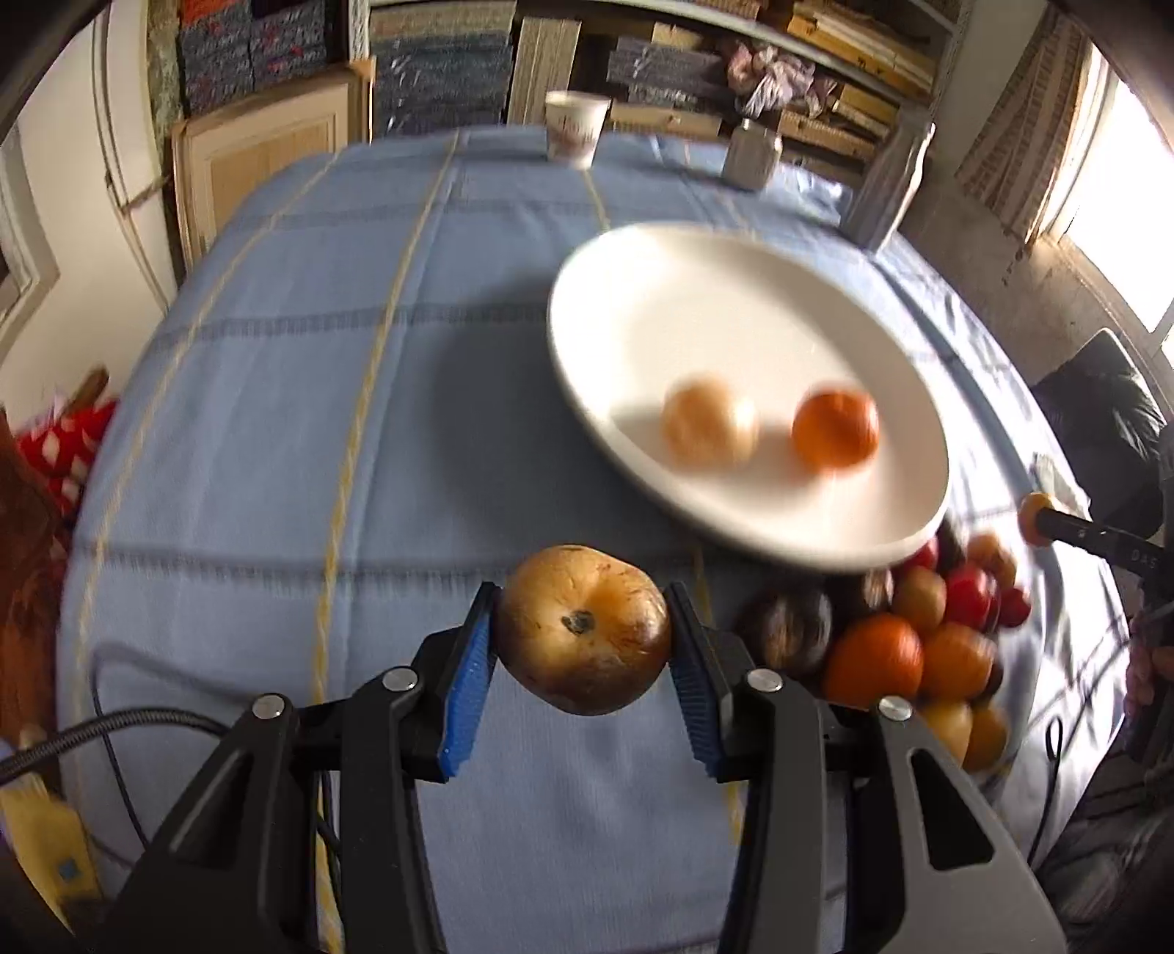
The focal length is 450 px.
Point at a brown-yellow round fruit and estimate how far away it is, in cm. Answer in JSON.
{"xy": [582, 638], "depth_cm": 9.9}
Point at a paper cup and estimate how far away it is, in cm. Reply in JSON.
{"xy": [577, 132], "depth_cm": 38.6}
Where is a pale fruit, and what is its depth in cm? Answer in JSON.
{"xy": [708, 430], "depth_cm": 18.9}
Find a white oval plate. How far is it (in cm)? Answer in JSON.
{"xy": [660, 309], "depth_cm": 26.9}
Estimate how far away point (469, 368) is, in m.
0.24
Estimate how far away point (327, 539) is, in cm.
17.6
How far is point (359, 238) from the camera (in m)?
0.30
